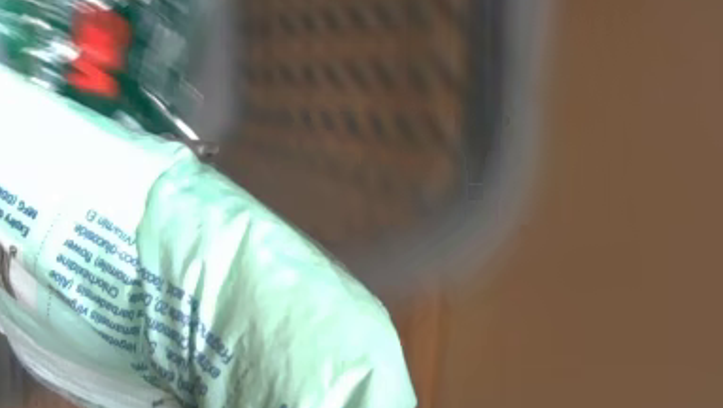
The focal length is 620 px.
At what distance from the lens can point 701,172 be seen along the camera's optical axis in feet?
1.766

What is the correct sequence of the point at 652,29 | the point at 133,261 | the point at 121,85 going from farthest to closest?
the point at 652,29 → the point at 121,85 → the point at 133,261

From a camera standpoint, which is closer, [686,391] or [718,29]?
[718,29]

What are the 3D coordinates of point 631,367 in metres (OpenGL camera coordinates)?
(0.244, -0.150, -0.596)

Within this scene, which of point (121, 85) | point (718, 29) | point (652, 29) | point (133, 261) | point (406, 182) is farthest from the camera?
point (652, 29)

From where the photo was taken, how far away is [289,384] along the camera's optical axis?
0.237 feet

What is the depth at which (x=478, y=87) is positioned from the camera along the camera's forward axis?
33.9cm

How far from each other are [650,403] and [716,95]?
0.273 m

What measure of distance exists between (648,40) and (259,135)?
0.347m

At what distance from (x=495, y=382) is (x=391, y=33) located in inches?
18.90

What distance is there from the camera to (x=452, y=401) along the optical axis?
30.44 inches

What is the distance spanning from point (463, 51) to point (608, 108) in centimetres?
30.4

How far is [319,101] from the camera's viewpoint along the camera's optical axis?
0.423 m

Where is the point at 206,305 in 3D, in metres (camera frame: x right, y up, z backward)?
(-0.021, -0.013, -0.079)

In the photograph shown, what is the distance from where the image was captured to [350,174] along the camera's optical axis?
393 mm

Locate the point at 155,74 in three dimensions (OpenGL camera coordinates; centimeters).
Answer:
(-15.1, 9.5, -43.3)

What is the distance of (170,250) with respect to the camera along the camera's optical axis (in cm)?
8.3

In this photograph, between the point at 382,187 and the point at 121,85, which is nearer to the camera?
the point at 382,187

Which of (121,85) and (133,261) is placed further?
(121,85)

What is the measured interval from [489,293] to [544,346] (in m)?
0.082

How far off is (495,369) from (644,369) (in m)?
0.171

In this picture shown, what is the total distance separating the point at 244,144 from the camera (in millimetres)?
478

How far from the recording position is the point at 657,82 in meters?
0.558
